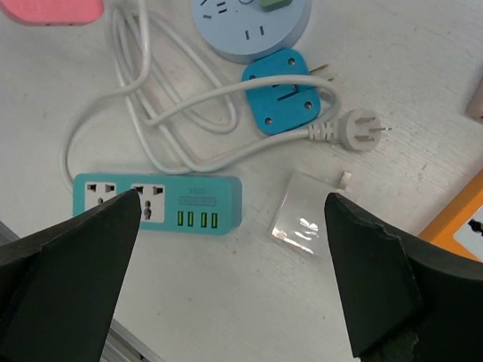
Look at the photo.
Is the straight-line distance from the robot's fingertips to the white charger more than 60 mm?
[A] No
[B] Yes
[B]
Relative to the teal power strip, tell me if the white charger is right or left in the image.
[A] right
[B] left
[A]
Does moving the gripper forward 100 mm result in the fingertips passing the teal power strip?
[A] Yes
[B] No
[A]
